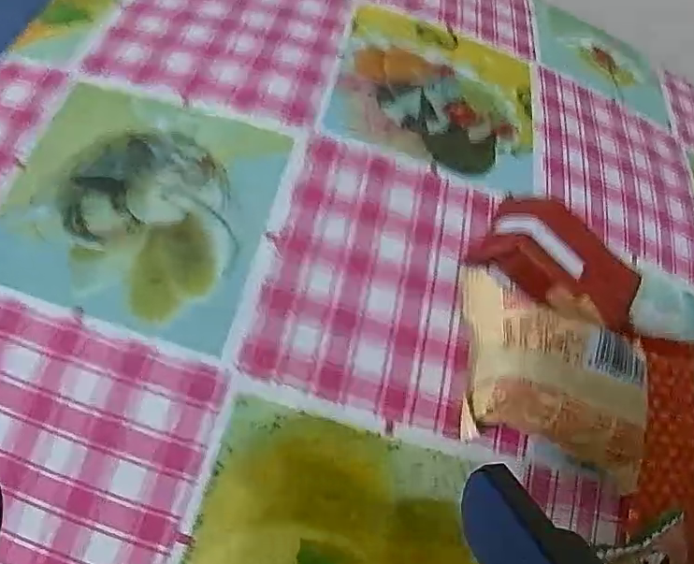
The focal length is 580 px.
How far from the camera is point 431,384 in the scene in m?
0.22

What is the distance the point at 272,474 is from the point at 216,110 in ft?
0.55

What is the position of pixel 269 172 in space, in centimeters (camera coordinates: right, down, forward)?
(-3.3, -4.9, 25.1)

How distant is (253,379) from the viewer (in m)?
0.20

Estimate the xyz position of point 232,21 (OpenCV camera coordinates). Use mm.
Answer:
(-58, -145, 293)

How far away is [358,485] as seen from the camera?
0.20 metres

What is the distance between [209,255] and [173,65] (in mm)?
113

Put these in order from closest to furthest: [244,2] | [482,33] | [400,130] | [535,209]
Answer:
[535,209], [400,130], [244,2], [482,33]

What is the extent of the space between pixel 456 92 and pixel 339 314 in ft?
0.51

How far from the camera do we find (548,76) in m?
0.34

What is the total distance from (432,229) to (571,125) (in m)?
0.14

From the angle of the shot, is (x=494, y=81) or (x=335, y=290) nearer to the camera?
(x=335, y=290)

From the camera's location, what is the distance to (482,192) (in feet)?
0.91

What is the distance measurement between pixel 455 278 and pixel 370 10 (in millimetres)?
180

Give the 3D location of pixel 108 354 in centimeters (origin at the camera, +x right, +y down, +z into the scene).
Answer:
(-8.5, 2.6, 19.4)

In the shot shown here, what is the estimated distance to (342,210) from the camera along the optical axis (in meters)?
0.25

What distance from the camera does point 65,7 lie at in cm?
27.7

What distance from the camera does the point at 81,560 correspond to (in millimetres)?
157

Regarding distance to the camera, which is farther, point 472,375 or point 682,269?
point 682,269

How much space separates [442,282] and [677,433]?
0.14m

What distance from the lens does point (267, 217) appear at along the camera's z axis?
240 millimetres

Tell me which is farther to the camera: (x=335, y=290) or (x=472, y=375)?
(x=335, y=290)

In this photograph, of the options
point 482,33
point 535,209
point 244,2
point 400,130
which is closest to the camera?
point 535,209
